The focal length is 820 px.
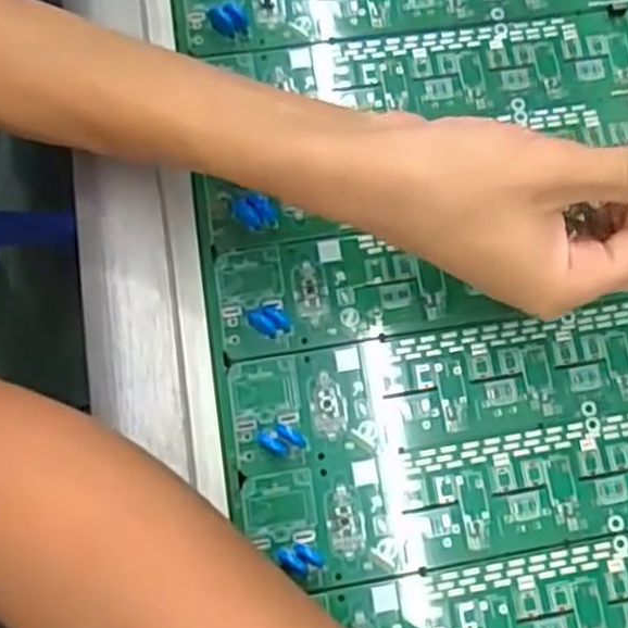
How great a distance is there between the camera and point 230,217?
36.7 centimetres

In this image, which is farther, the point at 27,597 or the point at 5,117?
the point at 5,117

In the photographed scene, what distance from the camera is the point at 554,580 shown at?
0.331 m

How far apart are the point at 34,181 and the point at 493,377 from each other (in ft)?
3.111

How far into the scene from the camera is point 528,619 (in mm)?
328

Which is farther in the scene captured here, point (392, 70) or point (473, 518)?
point (392, 70)

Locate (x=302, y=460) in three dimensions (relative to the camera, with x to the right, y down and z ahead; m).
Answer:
(-0.004, 0.060, 0.345)

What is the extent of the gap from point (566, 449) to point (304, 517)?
0.368ft

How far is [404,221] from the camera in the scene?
27.2 centimetres

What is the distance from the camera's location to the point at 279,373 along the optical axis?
35.3 centimetres

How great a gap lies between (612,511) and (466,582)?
0.220ft

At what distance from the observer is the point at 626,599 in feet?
1.077

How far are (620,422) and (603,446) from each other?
13mm

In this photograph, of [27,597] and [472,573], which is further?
[472,573]

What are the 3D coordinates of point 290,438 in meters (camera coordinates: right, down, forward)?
(-0.009, 0.050, 0.339)

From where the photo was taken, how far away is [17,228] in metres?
1.030

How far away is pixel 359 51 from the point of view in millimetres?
385

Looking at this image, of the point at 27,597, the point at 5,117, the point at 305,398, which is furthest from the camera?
the point at 305,398

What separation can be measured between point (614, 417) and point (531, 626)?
0.091 m

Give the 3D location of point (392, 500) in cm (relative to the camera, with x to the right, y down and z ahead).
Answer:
(3.3, 7.6, 34.0)

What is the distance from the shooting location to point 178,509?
0.947 ft

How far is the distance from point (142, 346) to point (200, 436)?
0.143ft

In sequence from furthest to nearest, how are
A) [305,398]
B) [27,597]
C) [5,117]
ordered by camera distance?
[305,398] → [5,117] → [27,597]
